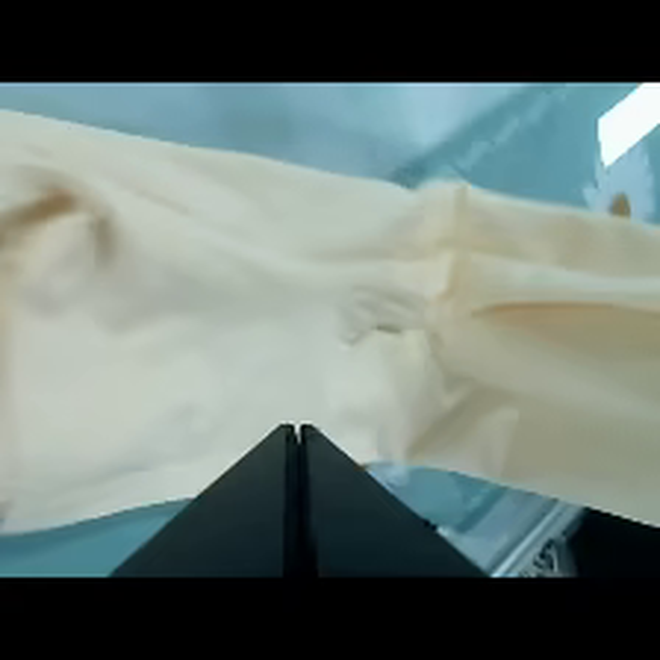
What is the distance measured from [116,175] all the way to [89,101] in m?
0.029

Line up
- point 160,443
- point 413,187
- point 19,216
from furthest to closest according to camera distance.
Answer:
point 413,187 > point 160,443 > point 19,216

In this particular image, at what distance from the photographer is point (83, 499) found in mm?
316

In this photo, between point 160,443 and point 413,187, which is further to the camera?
point 413,187

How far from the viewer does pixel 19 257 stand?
27.2 centimetres

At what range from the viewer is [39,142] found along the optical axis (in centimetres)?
26.4

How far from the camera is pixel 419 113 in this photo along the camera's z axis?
38.8 cm

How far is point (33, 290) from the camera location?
279 millimetres

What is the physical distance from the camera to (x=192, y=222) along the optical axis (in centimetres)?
31.2

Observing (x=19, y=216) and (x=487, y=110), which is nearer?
(x=19, y=216)

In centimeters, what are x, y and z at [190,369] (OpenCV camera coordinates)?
(-5.5, 1.3, 33.1)

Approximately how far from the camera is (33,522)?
30.7cm

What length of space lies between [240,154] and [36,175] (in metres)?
0.092

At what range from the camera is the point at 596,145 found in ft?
1.666

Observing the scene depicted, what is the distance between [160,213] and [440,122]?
18.4 centimetres

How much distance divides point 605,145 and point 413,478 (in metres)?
0.280

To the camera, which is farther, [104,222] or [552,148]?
[552,148]

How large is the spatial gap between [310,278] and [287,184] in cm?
4.8

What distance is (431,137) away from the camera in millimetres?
399

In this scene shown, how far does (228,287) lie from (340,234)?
2.84 inches

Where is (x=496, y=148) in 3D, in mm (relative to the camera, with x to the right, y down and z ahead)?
(117, -119, 438)

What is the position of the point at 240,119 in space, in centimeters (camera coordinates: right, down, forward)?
(-3.0, -10.0, 31.9)

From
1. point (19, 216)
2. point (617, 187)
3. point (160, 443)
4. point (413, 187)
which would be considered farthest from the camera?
point (617, 187)
